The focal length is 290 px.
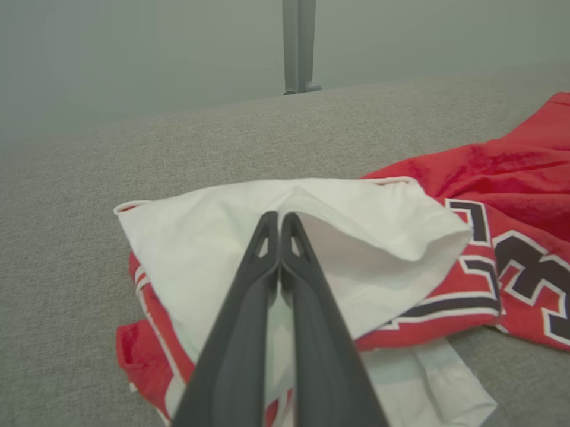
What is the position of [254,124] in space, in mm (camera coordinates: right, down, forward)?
(-32, -93, 298)

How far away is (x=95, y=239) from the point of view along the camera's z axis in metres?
0.195

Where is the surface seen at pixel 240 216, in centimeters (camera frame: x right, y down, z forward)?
(-1.9, 0.1, 12.4)

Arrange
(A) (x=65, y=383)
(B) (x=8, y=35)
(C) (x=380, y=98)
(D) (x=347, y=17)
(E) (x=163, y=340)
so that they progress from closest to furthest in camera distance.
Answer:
(E) (x=163, y=340) < (A) (x=65, y=383) < (C) (x=380, y=98) < (B) (x=8, y=35) < (D) (x=347, y=17)

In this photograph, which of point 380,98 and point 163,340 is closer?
point 163,340

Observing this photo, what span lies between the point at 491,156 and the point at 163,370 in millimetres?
213

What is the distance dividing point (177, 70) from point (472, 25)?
688 mm

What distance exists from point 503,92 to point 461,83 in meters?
0.049

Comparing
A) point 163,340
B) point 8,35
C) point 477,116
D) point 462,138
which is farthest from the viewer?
point 8,35

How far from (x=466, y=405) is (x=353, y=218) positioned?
93mm

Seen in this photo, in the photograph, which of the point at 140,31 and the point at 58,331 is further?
the point at 140,31

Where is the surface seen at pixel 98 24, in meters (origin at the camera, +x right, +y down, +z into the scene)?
(-0.331, -0.336, 0.478)

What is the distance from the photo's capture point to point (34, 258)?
18.5 cm

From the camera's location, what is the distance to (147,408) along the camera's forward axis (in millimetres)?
131

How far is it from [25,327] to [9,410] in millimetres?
43

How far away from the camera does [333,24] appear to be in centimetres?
59.8

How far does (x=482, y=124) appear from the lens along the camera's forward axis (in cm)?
28.2

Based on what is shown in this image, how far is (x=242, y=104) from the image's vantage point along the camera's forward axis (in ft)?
1.135

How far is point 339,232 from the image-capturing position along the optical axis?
0.362 ft

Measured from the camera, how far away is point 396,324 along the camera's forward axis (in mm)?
111

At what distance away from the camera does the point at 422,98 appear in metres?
0.332

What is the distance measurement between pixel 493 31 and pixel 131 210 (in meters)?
0.924

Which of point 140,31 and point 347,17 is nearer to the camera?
point 140,31
